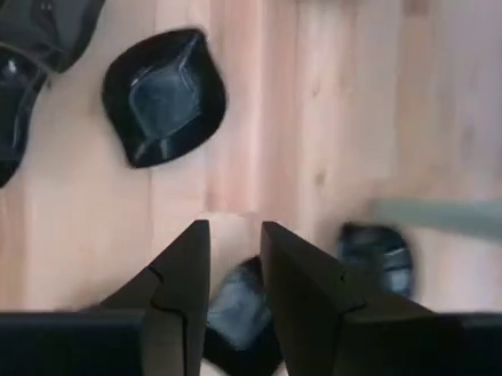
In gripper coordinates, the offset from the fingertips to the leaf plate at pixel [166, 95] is 35mm to the left, 13mm up and 179mm forward.
